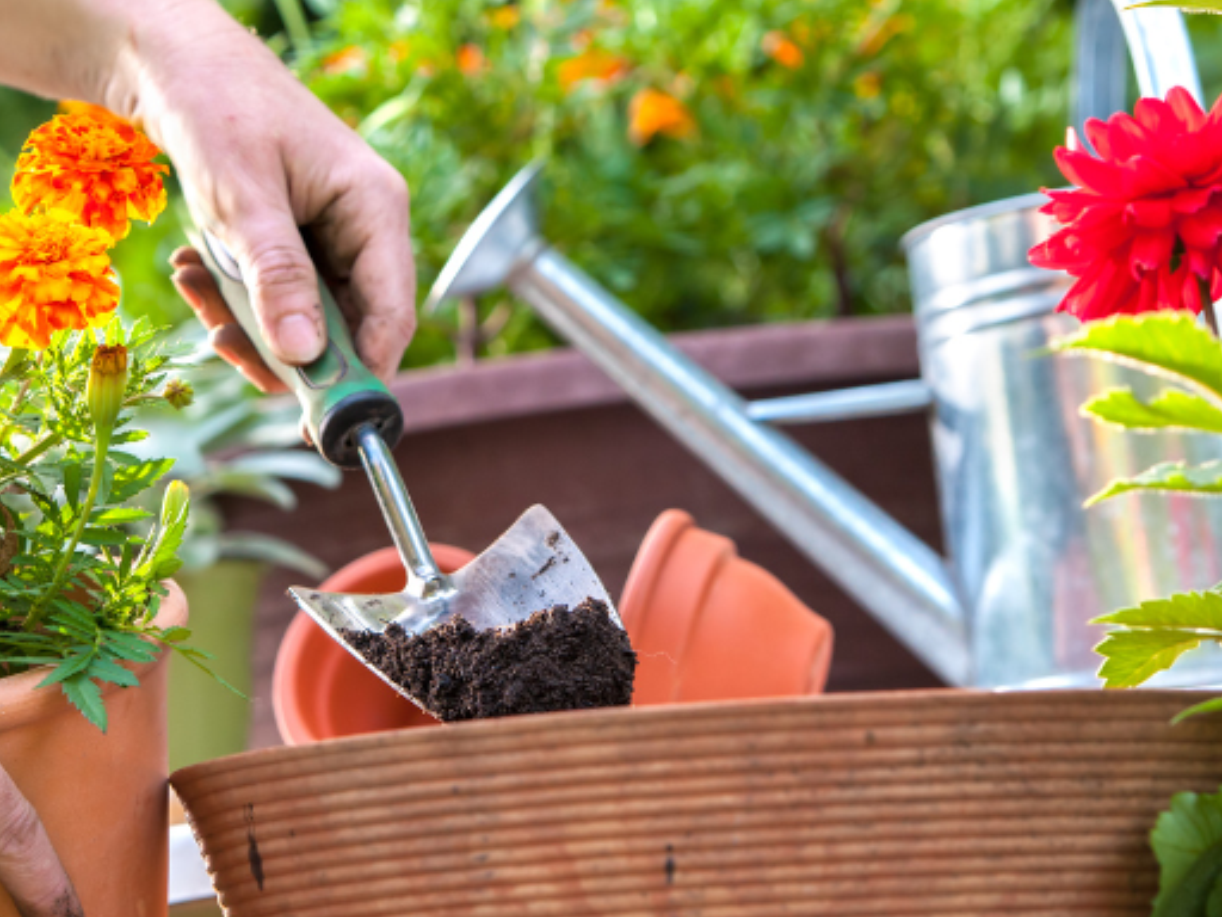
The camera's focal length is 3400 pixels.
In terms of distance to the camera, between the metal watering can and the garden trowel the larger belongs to the metal watering can.
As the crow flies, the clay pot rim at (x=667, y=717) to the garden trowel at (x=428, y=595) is 23.9 cm.
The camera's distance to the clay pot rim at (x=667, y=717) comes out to 92.3 cm.
